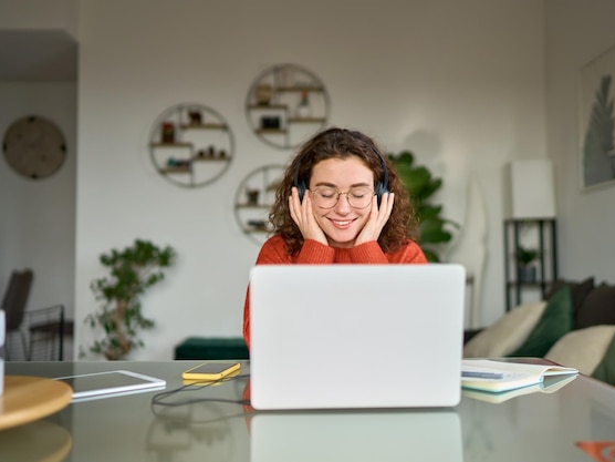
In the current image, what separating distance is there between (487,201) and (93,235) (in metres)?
2.81

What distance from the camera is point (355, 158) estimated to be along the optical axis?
174cm

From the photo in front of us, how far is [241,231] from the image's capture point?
4.60m

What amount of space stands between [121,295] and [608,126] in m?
3.15

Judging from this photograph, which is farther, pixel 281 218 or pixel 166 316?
pixel 166 316

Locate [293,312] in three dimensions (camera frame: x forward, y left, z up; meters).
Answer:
(0.90, 0.02, -0.11)

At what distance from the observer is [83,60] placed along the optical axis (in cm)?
462

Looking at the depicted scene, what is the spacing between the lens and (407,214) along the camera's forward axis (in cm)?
199

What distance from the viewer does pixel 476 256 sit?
4.40 meters

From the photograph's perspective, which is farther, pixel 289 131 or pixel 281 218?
pixel 289 131

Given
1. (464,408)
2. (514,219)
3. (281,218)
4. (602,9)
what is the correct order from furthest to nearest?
1. (514,219)
2. (602,9)
3. (281,218)
4. (464,408)

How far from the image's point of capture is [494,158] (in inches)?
180

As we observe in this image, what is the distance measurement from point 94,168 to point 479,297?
9.33 feet

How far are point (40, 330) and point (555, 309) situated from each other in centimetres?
398

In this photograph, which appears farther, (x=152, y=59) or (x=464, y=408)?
(x=152, y=59)

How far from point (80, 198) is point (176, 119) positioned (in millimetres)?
885

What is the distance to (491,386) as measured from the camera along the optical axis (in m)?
1.05

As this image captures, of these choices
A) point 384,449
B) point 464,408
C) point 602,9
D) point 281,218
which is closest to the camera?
point 384,449

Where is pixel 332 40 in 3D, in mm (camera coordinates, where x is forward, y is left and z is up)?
(4609, -178, 1358)

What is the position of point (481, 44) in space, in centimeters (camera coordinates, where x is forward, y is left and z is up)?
(461, -124, 133)

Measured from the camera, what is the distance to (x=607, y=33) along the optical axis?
11.8 feet

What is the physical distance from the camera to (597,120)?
146 inches

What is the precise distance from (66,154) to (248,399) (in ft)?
19.3
